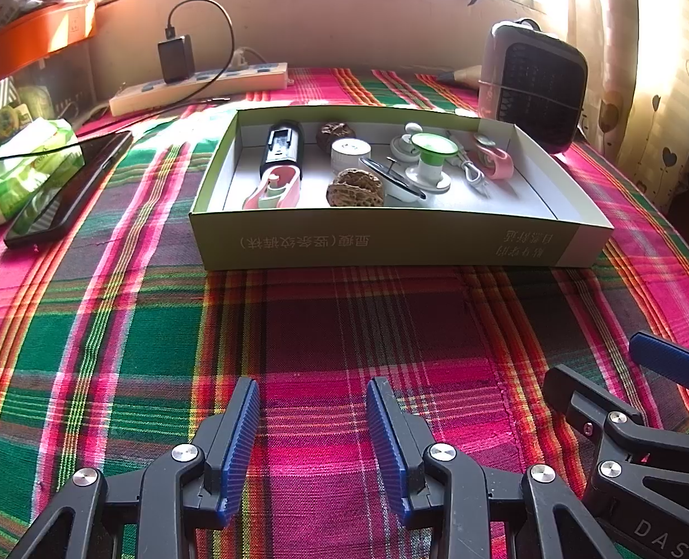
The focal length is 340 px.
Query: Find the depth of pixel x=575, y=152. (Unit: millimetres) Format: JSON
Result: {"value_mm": 355}
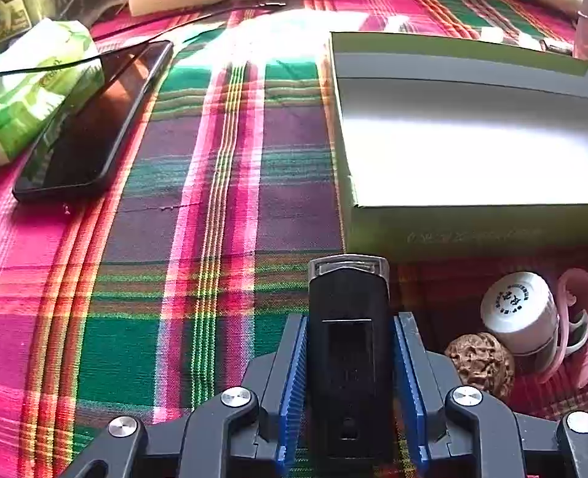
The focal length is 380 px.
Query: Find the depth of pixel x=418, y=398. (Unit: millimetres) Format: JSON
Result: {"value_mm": 77}
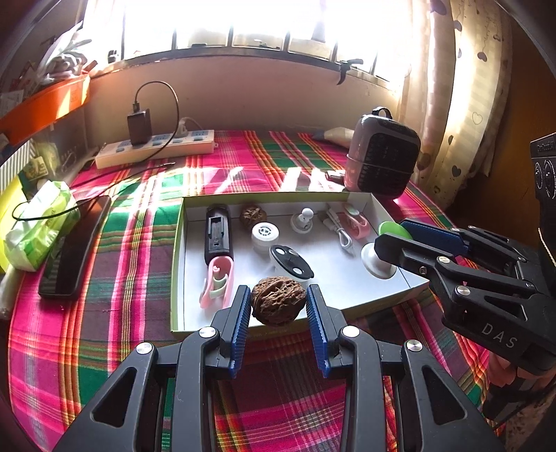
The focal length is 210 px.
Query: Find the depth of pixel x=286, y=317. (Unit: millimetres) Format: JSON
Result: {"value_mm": 106}
